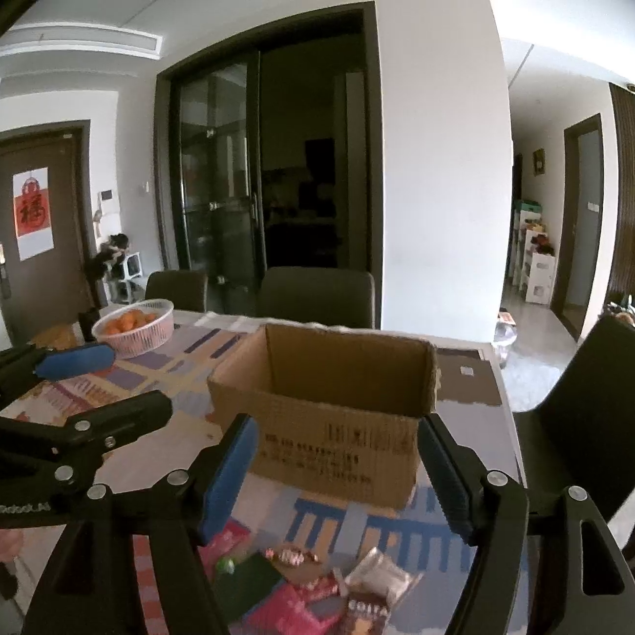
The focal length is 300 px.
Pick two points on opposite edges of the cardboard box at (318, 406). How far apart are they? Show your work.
Real size ~ 20.5 cm
Edges: (301, 488), (334, 330)
Apparent size = sqrt((334 - 301)**2 + (488 - 330)**2) = 161 px
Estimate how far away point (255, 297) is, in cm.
192.5
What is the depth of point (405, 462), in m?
0.263
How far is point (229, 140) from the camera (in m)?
1.490
